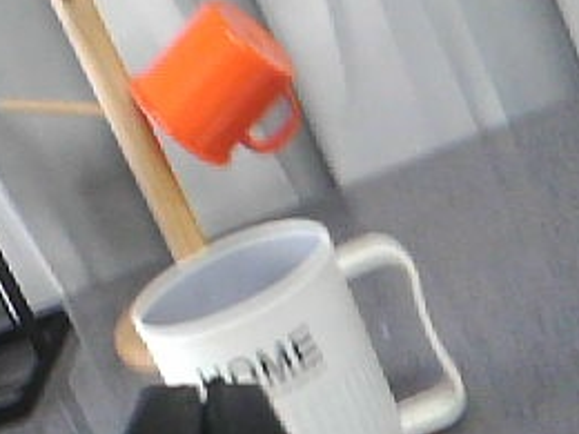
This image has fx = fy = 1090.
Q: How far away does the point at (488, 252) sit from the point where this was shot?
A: 23.0 inches
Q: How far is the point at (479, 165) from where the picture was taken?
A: 27.5 inches
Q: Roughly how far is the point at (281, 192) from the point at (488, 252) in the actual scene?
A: 9.3 inches
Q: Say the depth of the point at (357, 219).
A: 27.5 inches
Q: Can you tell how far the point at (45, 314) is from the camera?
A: 29.4 inches
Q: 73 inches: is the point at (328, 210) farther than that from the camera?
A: no
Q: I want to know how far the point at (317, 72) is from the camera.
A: 29.6 inches
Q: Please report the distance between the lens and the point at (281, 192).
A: 31.2 inches
